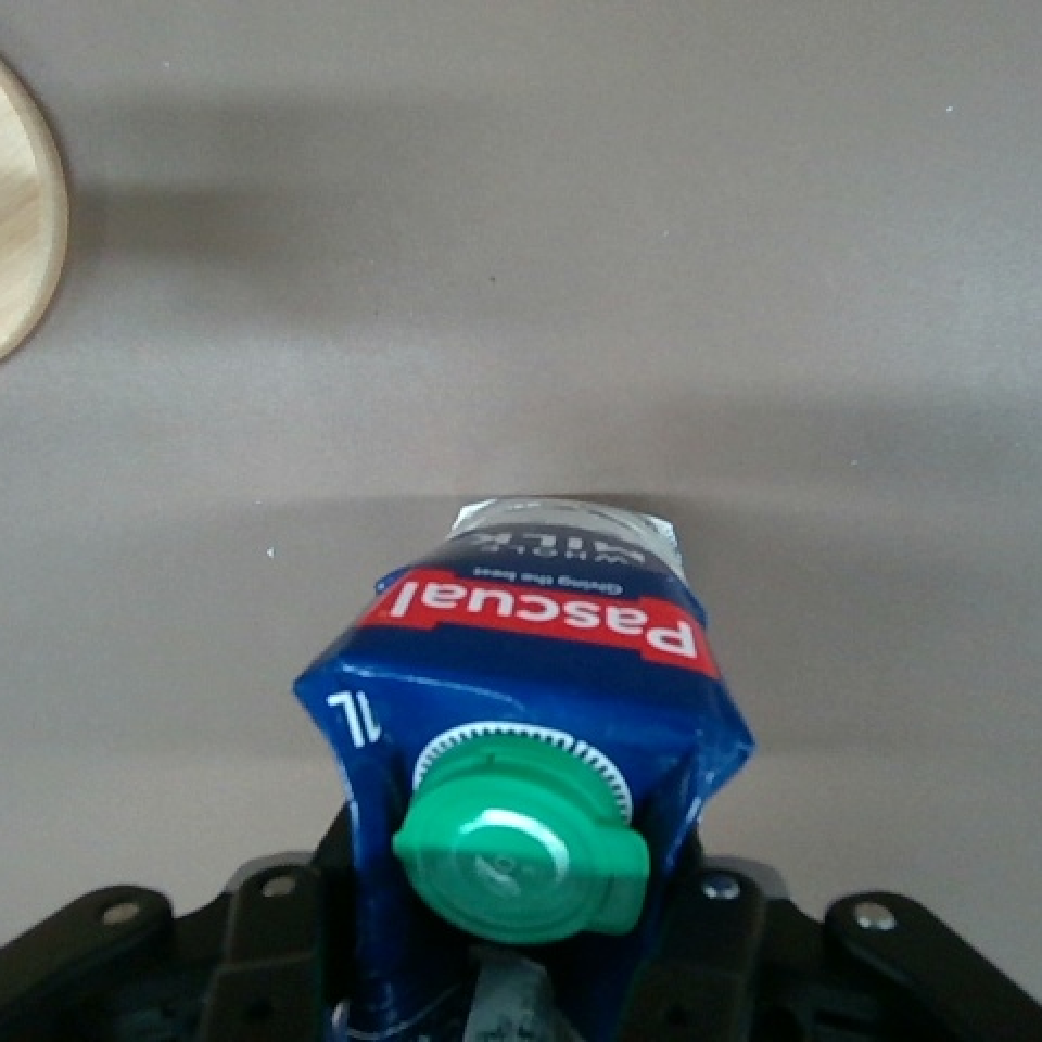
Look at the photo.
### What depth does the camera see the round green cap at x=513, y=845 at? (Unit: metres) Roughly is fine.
Somewhere near 0.11 metres.

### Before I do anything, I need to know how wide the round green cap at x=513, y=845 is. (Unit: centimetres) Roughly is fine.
About 3 centimetres.

